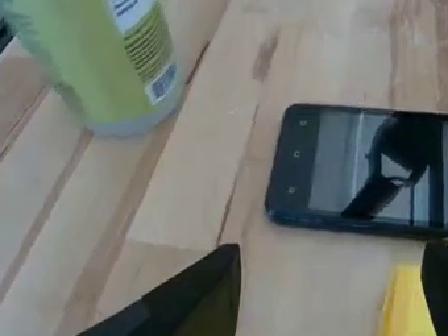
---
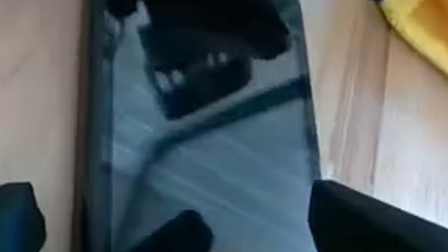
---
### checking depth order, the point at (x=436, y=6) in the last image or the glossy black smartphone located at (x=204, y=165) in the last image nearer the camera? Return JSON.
{"result": "glossy black smartphone located at (x=204, y=165) in the last image"}

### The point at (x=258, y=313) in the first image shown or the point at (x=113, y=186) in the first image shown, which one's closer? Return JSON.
{"result": "point at (x=258, y=313) in the first image shown"}

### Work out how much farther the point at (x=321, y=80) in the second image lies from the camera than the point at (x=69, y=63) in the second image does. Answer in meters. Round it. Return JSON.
{"result_m": 0.05}

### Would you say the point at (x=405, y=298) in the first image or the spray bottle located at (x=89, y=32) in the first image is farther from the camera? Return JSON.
{"result": "spray bottle located at (x=89, y=32) in the first image"}

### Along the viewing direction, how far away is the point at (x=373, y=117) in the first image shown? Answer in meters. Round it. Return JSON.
{"result_m": 0.22}

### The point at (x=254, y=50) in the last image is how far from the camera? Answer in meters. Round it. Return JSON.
{"result_m": 0.15}

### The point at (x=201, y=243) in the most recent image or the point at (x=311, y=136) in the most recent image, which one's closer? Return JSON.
{"result": "point at (x=201, y=243) in the most recent image"}

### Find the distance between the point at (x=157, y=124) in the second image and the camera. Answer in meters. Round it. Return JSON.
{"result_m": 0.12}

